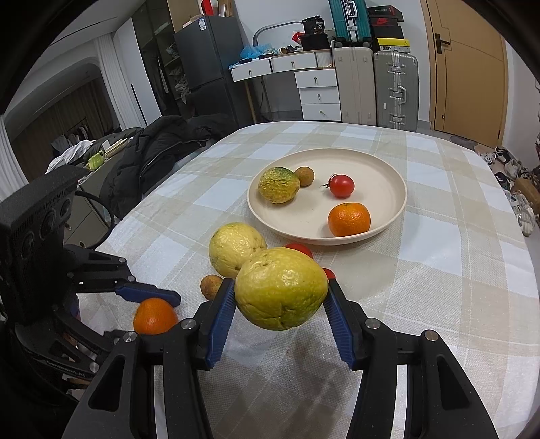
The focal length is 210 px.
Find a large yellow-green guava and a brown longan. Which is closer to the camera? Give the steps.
Large yellow-green guava: at (280, 288), depth ≈ 9.8 cm
Brown longan: at (304, 176), depth ≈ 28.5 cm
Compare the depths: 9.8 < 28.5
Closer to the camera: large yellow-green guava
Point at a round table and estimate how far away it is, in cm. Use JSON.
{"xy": [456, 270], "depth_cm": 16.0}
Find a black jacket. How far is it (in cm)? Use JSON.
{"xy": [161, 149], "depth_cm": 68.6}
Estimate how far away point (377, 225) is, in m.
0.222
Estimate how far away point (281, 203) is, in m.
0.281
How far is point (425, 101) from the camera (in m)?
1.562
